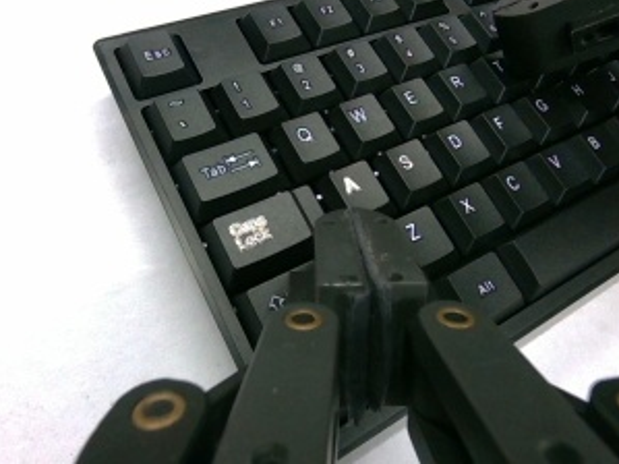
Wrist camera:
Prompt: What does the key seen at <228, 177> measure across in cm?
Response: 1.7

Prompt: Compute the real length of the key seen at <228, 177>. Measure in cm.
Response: 2.5

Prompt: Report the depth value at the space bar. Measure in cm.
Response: 12.7

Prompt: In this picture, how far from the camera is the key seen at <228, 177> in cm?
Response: 11.6

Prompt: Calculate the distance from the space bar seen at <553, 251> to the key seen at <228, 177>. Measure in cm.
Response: 9.3

